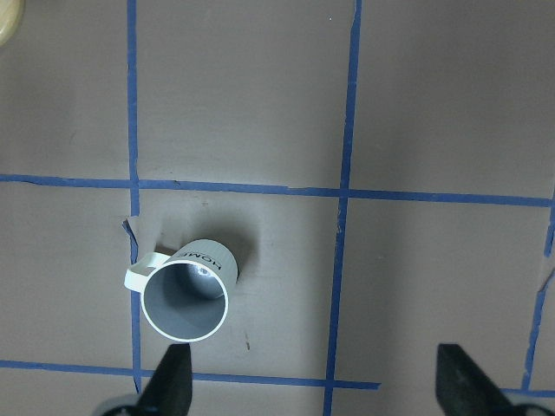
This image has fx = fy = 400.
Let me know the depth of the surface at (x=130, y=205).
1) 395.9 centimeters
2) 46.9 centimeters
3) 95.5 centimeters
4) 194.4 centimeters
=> 2)
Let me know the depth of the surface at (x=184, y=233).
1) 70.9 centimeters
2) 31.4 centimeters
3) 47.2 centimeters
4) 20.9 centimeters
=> 3)
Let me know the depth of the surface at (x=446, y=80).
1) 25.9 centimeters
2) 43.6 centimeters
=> 2)
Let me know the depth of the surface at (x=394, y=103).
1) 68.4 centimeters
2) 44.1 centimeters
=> 2)
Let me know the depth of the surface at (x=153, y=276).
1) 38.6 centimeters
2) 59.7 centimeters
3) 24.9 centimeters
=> 1)
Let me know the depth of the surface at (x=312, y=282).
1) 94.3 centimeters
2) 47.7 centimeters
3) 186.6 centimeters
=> 2)
